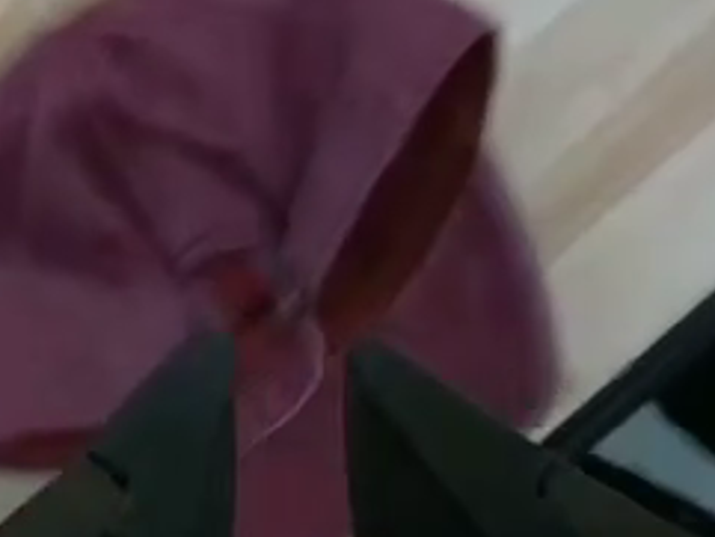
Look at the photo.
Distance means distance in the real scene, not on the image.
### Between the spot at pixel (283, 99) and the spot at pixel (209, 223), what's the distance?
Straight line: 4.5 cm.

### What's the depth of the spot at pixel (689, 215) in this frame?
Somewhere near 39.8 cm.

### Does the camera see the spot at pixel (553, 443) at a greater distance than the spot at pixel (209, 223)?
yes

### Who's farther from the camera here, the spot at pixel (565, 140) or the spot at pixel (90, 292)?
That would be the spot at pixel (565, 140).

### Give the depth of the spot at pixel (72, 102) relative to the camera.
26.4 cm, roughly.

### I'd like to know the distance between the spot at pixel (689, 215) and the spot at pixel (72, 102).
Straight line: 25.0 cm.

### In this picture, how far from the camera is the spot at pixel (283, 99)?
29.5 cm, roughly.

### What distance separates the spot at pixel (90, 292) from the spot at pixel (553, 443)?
21.5 cm or so.

